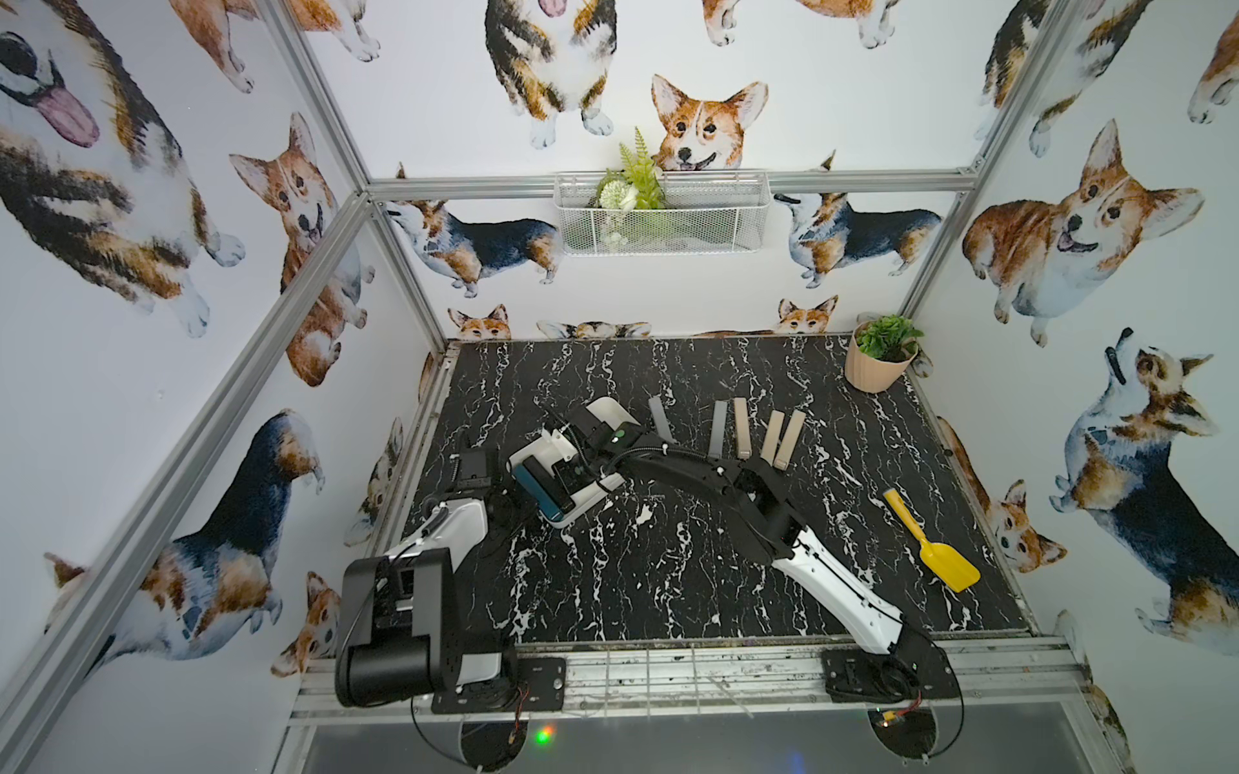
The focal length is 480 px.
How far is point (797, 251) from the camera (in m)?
1.10
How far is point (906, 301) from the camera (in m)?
1.20
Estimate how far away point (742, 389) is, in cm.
113.9
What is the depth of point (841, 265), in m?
1.13
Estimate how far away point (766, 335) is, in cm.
128.3
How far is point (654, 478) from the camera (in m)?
0.70
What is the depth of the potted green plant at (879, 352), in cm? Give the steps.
True size ≈ 18.5 cm
Opposite edges: (856, 388), (902, 315)
Size in pixels = √((902 - 856)² + (388 - 315)²) = 86 px
Depth = focal length × true size / size in pixels = 480 × 18.5 / 86 = 103.3 cm
